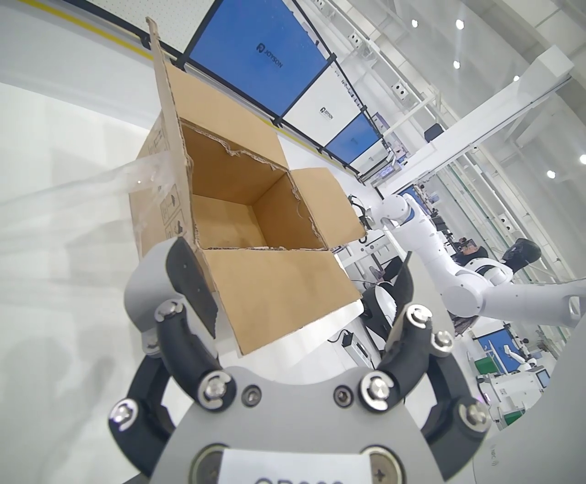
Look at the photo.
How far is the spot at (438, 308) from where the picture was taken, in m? Looks like 0.088m.
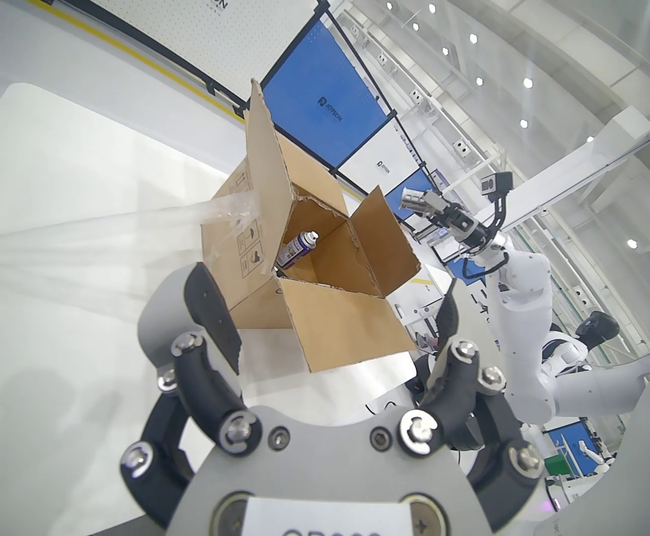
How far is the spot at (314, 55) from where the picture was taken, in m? Looks like 2.079m.
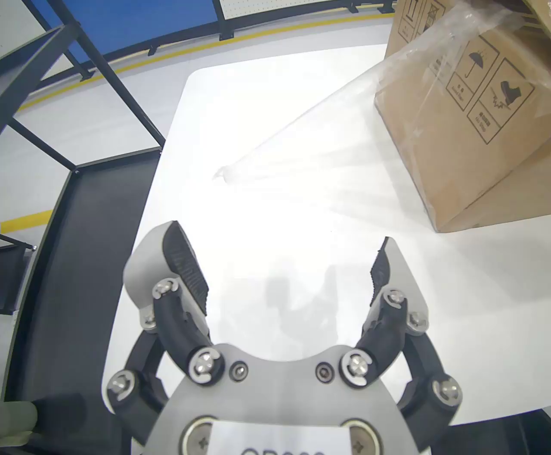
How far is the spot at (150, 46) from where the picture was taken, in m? Looks like 1.692m.
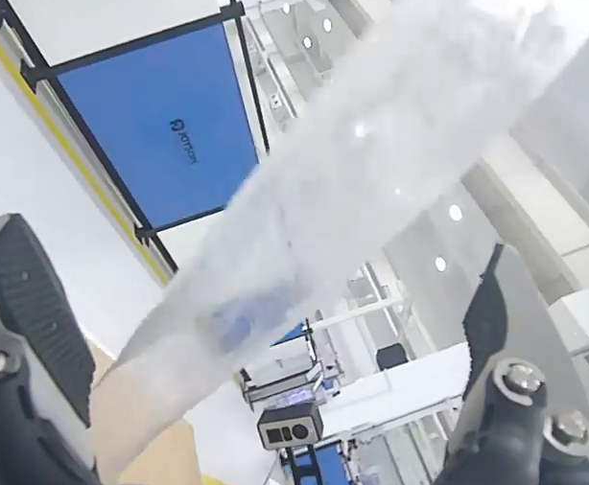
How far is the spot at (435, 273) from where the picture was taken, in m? Looks like 7.193m.
